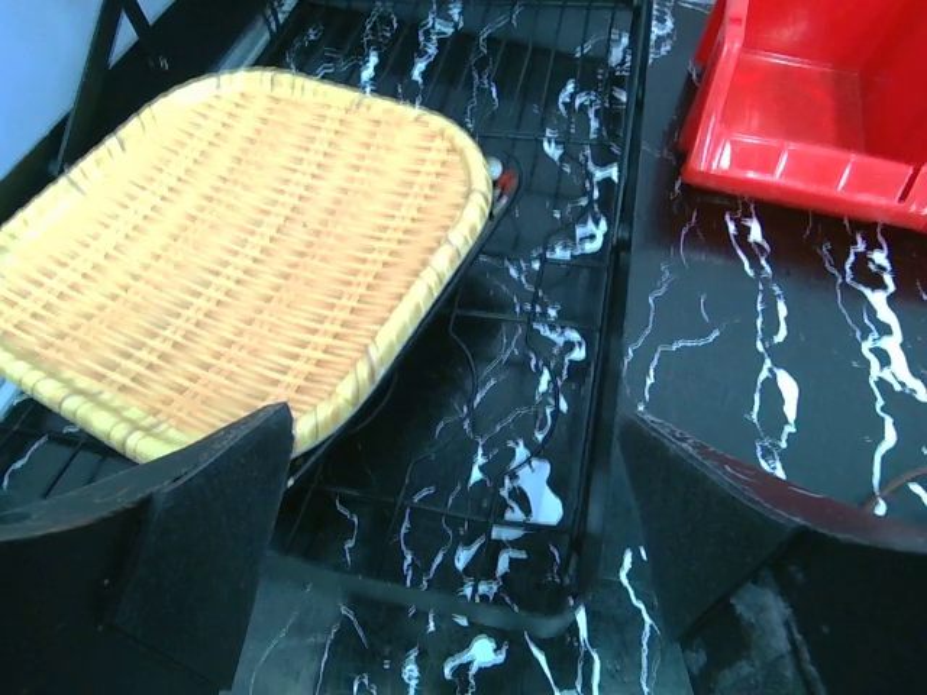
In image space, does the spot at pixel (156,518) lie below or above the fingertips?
below
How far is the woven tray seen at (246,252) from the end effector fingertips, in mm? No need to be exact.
roughly 157mm
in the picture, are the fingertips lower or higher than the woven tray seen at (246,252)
lower
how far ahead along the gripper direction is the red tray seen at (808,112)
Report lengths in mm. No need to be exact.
roughly 269mm
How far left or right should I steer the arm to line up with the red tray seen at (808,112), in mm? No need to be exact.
right by 220mm
